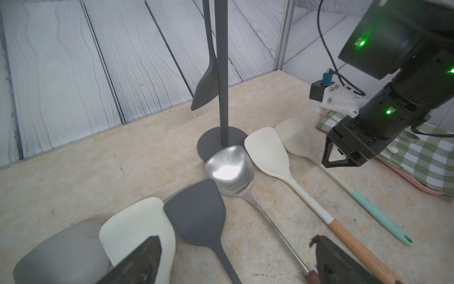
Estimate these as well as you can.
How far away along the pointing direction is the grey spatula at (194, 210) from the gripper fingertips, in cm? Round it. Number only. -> 13
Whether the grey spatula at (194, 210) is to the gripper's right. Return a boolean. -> False
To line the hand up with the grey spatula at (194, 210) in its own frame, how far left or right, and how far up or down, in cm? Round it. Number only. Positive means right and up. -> -6, -11
